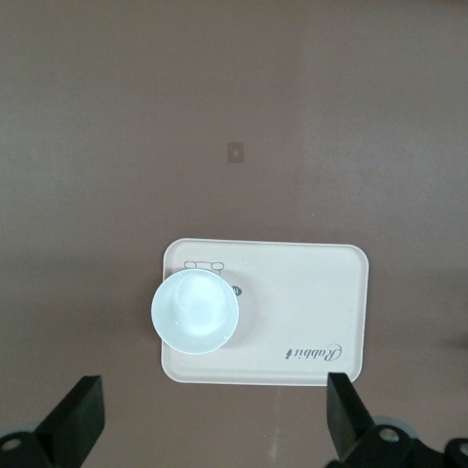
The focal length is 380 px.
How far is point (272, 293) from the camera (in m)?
0.573
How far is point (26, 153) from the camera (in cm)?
54.9
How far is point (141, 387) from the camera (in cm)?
58.1
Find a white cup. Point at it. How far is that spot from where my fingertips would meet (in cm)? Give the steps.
Where the fingertips would meet: at (217, 381), depth ≈ 16.4 cm
White cup: at (195, 314), depth ≈ 55.5 cm
Ahead = object depth − fingertip depth = 55.5 − 16.4 = 39.1 cm
Right of the fingertips ≈ -5.6 cm
Down from the fingertips ≈ 5.0 cm
Distance = √(ahead² + right² + down²) = √(39.1² + (-5.6)² + 5.0²) = 39.8 cm
